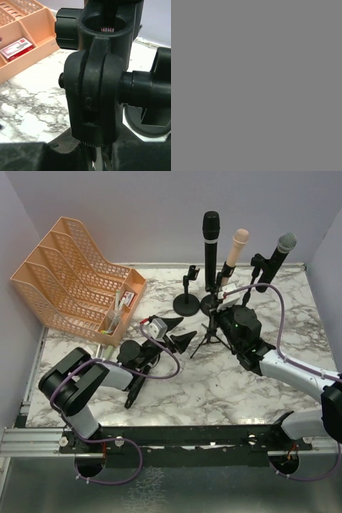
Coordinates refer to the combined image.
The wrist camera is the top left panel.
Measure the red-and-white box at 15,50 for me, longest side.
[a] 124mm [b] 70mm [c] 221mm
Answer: b
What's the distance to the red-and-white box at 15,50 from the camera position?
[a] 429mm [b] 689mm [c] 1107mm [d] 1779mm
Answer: a
